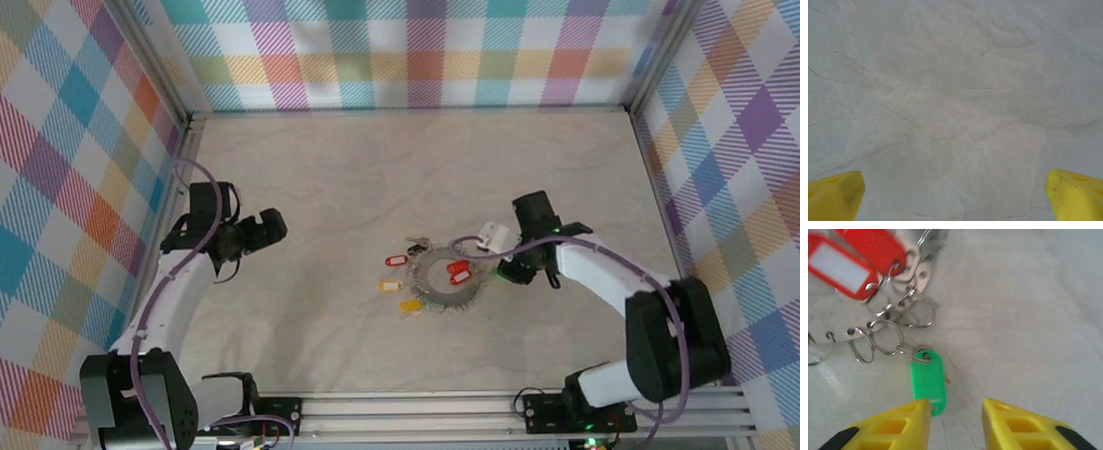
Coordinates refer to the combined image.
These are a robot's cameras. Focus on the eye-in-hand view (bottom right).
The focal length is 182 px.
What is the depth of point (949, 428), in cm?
13.5
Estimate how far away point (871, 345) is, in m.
0.116
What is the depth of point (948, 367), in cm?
12.9
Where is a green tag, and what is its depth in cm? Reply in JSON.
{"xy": [928, 383], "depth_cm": 11.9}
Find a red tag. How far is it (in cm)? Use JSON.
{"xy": [850, 261], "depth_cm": 10.6}
